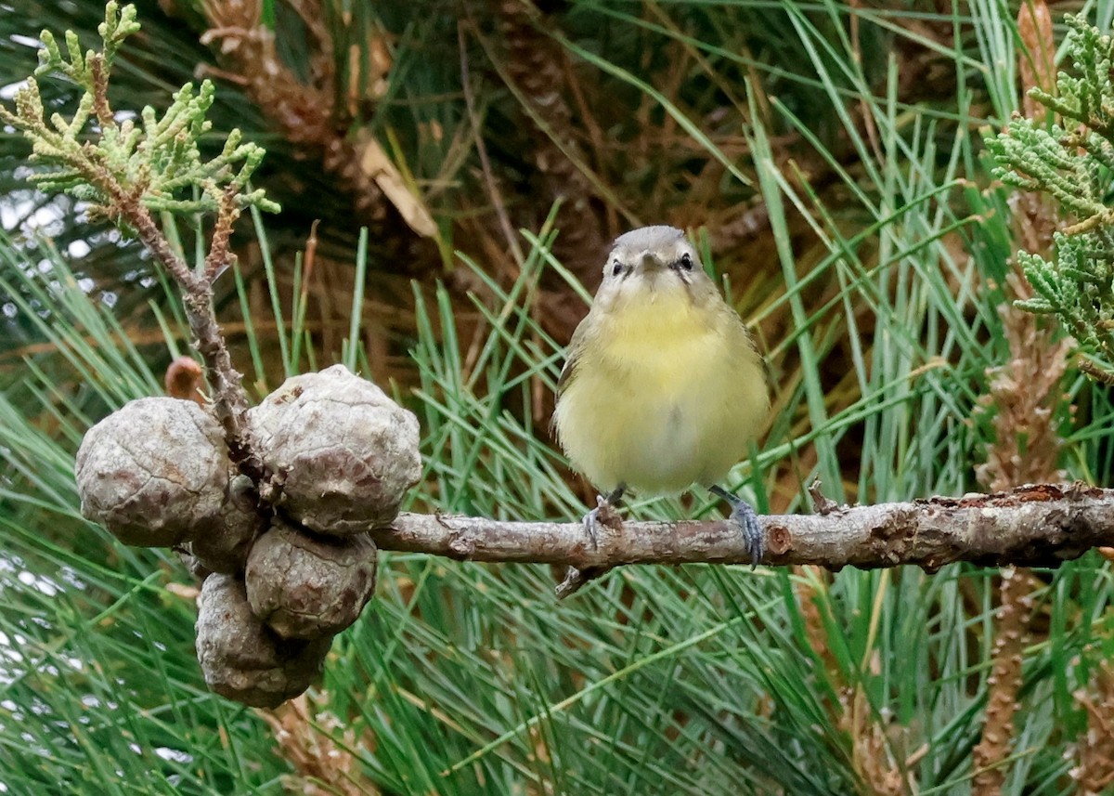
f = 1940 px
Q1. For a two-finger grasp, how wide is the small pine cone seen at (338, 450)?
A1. 31mm

